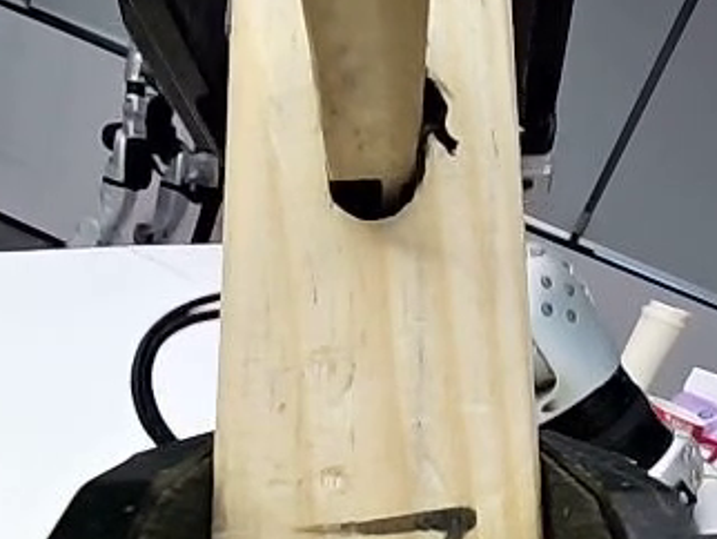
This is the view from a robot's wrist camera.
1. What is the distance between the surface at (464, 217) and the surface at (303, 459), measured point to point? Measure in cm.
The estimated distance from the surface at (303, 459) to the surface at (464, 217) is 3.9 cm.
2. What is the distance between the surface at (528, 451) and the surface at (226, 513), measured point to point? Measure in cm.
The estimated distance from the surface at (226, 513) to the surface at (528, 451) is 3.8 cm.
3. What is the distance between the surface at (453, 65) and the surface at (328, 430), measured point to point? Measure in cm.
The estimated distance from the surface at (328, 430) to the surface at (453, 65) is 5.5 cm.
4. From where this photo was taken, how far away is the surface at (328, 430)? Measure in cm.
From the viewpoint of this photo, the surface at (328, 430) is 8.1 cm away.
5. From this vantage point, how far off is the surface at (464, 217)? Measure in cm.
Along the camera's viewing axis, the surface at (464, 217) is 9.3 cm out.
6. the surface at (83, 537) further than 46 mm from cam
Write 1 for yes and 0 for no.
1
